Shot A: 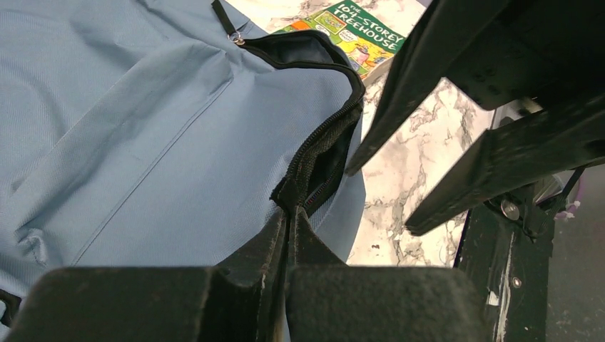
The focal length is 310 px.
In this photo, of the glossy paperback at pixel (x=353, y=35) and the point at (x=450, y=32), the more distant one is the glossy paperback at pixel (x=353, y=35).
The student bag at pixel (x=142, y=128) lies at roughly 10.2 inches from the camera.
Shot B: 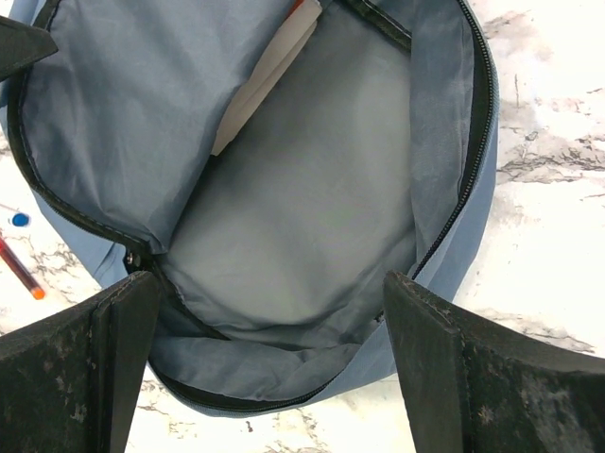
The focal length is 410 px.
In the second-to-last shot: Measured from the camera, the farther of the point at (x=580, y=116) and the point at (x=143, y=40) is the point at (x=143, y=40).
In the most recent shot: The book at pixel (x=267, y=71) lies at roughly 11.5 inches from the camera.
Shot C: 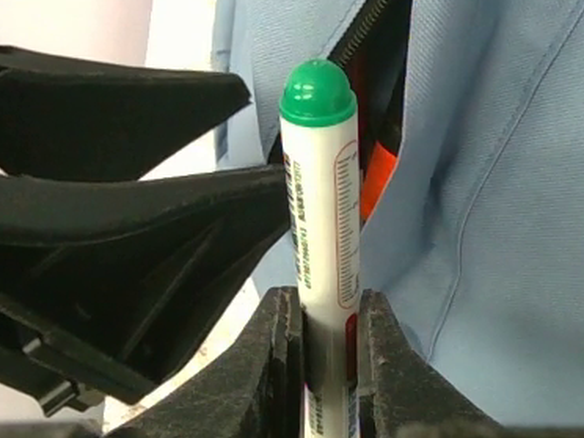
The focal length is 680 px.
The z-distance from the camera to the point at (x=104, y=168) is 9.1 inches.
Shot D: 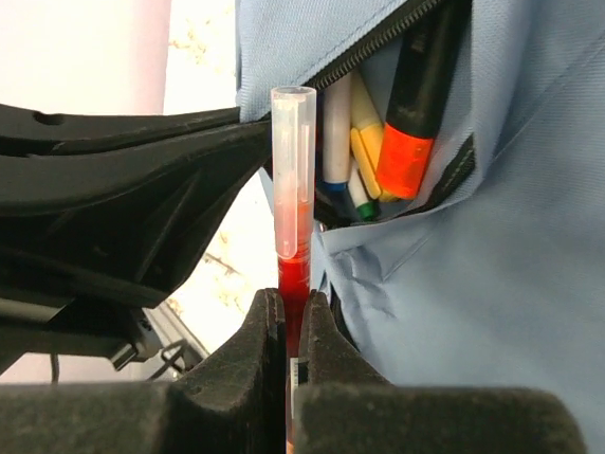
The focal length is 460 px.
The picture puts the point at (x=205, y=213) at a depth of 7.2 inches.
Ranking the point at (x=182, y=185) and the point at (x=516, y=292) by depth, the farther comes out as the point at (x=516, y=292).
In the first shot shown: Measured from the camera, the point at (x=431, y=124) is 17.9 inches away.
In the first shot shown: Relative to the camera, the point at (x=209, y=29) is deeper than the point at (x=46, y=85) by 2.3 inches.
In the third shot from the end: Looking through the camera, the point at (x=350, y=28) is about 11.7 inches away.
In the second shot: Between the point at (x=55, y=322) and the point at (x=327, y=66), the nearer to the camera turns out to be the point at (x=55, y=322).
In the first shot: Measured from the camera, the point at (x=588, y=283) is 16.0 inches away.
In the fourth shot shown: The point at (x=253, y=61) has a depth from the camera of 6.6 inches.
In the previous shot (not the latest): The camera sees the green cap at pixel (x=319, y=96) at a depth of 3.8 inches.
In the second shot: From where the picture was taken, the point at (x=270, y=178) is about 12.9 inches away.
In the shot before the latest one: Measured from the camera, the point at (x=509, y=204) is 9.2 inches away.
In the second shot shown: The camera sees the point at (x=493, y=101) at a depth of 8.0 inches.
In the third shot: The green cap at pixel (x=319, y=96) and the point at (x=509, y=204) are 6.1 inches apart.
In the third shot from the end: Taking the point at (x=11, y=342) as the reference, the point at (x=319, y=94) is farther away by 9.2 inches.
